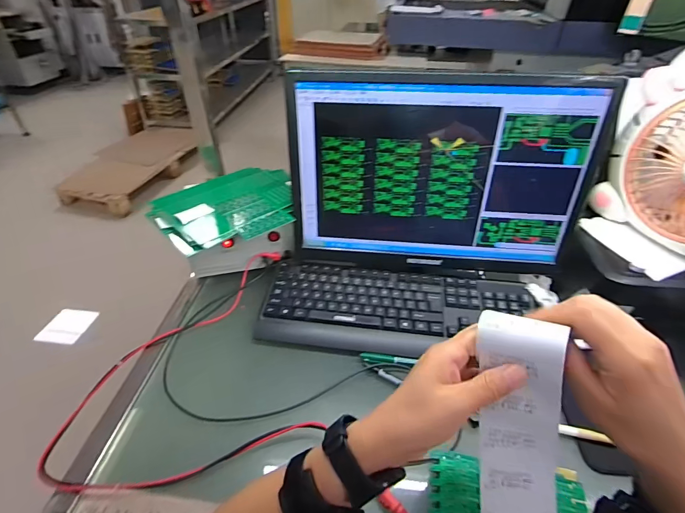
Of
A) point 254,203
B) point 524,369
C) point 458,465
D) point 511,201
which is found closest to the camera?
point 524,369

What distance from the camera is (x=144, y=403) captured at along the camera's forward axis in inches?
19.99

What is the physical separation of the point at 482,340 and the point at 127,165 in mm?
2601

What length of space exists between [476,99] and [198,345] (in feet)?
1.735

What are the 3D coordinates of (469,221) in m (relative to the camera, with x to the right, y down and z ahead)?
(0.200, -0.055, 0.589)

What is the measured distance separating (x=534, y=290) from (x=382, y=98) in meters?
0.395

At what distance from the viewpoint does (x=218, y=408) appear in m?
0.510

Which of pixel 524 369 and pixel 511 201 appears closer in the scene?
pixel 524 369

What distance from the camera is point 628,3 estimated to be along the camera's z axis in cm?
181.6

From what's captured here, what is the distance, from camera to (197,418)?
49.6 cm

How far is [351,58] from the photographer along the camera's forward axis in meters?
2.219

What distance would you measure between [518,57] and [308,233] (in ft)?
7.035

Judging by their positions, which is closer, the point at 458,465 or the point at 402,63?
the point at 458,465

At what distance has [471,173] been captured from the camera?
0.549 m

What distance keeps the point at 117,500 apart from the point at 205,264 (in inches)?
13.98

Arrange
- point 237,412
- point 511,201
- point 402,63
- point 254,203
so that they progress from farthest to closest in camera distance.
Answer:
point 402,63, point 511,201, point 254,203, point 237,412

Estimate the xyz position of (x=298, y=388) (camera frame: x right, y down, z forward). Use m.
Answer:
(-0.063, 0.191, 0.540)

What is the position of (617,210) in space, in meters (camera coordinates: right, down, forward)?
(0.437, -0.074, 0.596)

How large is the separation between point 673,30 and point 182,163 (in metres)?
2.782

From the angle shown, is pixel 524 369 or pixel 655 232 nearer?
pixel 524 369

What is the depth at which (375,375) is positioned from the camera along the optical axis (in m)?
0.534

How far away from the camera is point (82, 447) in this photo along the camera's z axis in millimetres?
468

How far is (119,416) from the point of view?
1.623 ft
